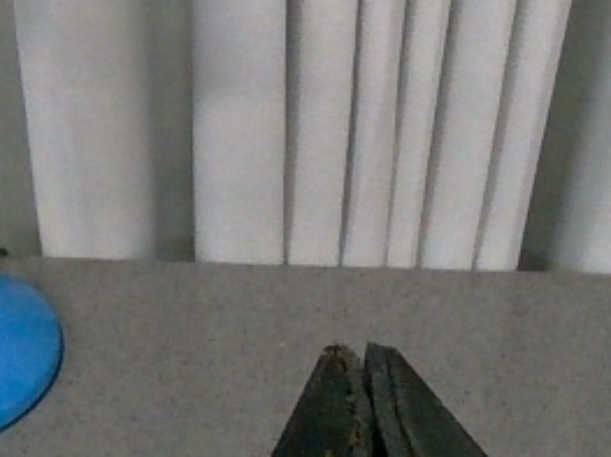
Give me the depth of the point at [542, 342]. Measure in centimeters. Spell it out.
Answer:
fifty-seven centimetres
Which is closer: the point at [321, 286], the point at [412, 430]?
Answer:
the point at [412, 430]
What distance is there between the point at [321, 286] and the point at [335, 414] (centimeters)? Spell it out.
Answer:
fifty-one centimetres
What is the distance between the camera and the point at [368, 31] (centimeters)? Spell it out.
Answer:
fifty-one centimetres
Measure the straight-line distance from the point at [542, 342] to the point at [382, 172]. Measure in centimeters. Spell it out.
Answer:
fourteen centimetres
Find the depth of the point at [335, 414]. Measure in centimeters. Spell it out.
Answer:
nine centimetres
